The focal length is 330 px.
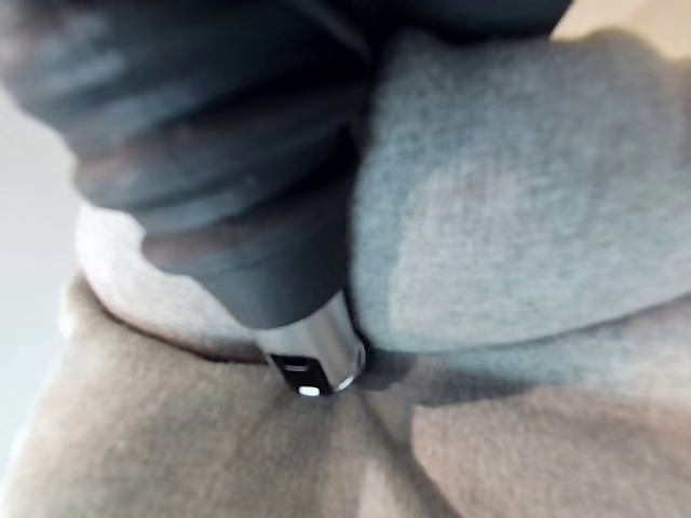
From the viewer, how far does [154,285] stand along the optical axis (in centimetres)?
8.4

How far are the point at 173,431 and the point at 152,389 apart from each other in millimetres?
12

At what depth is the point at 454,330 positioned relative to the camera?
0.075 m

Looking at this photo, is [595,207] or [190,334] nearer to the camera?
[595,207]

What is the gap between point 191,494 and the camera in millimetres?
70

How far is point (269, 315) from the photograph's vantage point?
2.68 inches

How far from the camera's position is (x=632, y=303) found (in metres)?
0.065

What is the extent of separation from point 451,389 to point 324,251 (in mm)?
51

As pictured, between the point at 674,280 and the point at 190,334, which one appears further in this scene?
the point at 190,334

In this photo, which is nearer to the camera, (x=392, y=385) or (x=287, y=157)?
(x=287, y=157)

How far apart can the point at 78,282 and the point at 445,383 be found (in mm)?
112

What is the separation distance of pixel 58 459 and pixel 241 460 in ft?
0.127

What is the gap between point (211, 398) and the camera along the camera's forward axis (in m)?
0.083

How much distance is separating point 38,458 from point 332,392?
0.219 feet

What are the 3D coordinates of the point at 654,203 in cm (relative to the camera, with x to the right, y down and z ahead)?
(5.6, -1.2, 5.8)

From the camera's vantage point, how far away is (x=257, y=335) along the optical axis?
0.074 metres

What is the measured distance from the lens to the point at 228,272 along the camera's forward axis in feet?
0.198

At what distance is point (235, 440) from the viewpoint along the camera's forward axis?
0.256 ft

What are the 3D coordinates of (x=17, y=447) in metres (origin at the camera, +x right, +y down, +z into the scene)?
(-0.075, 0.041, 0.075)

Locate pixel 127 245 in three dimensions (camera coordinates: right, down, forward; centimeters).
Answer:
(-5.2, -0.6, 8.1)

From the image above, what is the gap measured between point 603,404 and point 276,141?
0.094 meters
